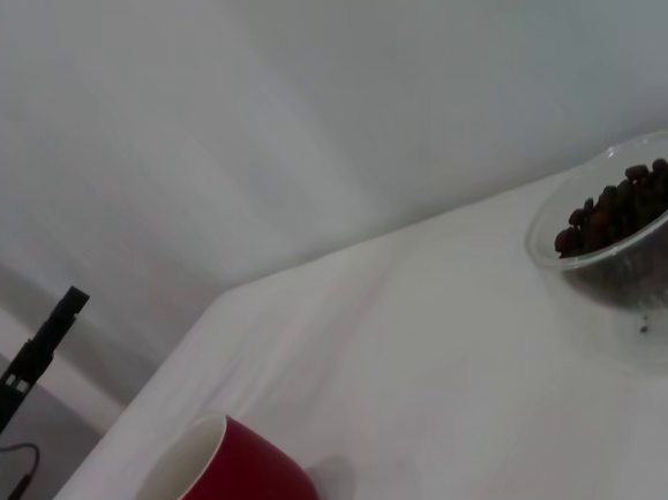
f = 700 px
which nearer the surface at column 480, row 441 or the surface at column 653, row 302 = surface at column 653, row 302
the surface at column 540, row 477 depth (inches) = 12.6
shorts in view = false
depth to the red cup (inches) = 15.0
